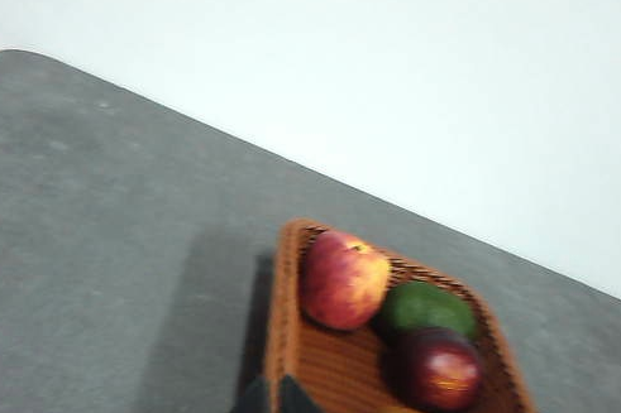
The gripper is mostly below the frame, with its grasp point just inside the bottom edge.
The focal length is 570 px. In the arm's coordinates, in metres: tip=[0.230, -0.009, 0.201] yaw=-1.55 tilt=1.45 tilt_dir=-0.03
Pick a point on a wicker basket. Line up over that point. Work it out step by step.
Wicker basket: pixel (285, 332)
Spot straight below the gripper: below the picture
Offset right in the picture: about 0.052 m
Offset up in the picture: about 0.193 m
Picture right, in the arm's axes = (cos(yaw), sin(yaw)) = (cos(-1.55), sin(-1.55)) = (0.021, -1.000)
Picture up, in the arm's axes = (-sin(yaw), cos(yaw)) = (1.000, 0.021)
Move = offset right * picture right + offset up * picture up = 0.052 * (0.021, -1.000) + 0.193 * (1.000, 0.021) = (0.194, -0.048) m
Goal = tip + move = (0.230, -0.009) + (0.194, -0.048) = (0.424, -0.057) m
Length of the move = sqrt(0.194^2 + (-0.048)^2) = 0.200 m
Already lined up (within 0.02 m)? 0.200 >= 0.02, so no
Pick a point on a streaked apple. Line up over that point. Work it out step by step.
Streaked apple: pixel (344, 281)
Spot straight below the gripper: below the picture
Offset right in the picture: about 0.098 m
Offset up in the picture: about 0.270 m
Picture right, in the arm's axes = (cos(yaw), sin(yaw)) = (cos(-1.55), sin(-1.55)) = (0.021, -1.000)
Picture up, in the arm's axes = (-sin(yaw), cos(yaw)) = (1.000, 0.021)
Move = offset right * picture right + offset up * picture up = 0.098 * (0.021, -1.000) + 0.270 * (1.000, 0.021) = (0.272, -0.092) m
Goal = tip + move = (0.230, -0.009) + (0.272, -0.092) = (0.502, -0.101) m
Length of the move = sqrt(0.272^2 + (-0.092)^2) = 0.287 m
Already lined up (within 0.02 m)? 0.287 >= 0.02, so no
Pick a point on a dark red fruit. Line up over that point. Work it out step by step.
Dark red fruit: pixel (442, 373)
Spot straight below the gripper: below the picture
Offset right in the picture: about 0.171 m
Offset up in the picture: about 0.216 m
Picture right, in the arm's axes = (cos(yaw), sin(yaw)) = (cos(-1.55), sin(-1.55)) = (0.021, -1.000)
Picture up, in the arm's axes = (-sin(yaw), cos(yaw)) = (1.000, 0.021)
Move = offset right * picture right + offset up * picture up = 0.171 * (0.021, -1.000) + 0.216 * (1.000, 0.021) = (0.220, -0.166) m
Goal = tip + move = (0.230, -0.009) + (0.220, -0.166) = (0.450, -0.175) m
Length of the move = sqrt(0.220^2 + (-0.166)^2) = 0.276 m
Already lined up (within 0.02 m)? 0.276 >= 0.02, so no
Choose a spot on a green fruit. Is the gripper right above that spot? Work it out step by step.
Green fruit: pixel (430, 310)
Spot straight below the gripper: below the picture
Offset right in the picture: about 0.177 m
Offset up in the picture: about 0.284 m
Picture right, in the arm's axes = (cos(yaw), sin(yaw)) = (cos(-1.55), sin(-1.55)) = (0.021, -1.000)
Picture up, in the arm's axes = (-sin(yaw), cos(yaw)) = (1.000, 0.021)
Move = offset right * picture right + offset up * picture up = 0.177 * (0.021, -1.000) + 0.284 * (1.000, 0.021) = (0.288, -0.171) m
Goal = tip + move = (0.230, -0.009) + (0.288, -0.171) = (0.518, -0.180) m
Length of the move = sqrt(0.288^2 + (-0.171)^2) = 0.335 m
Lined up (within 0.02 m)? 0.335 >= 0.02, so no
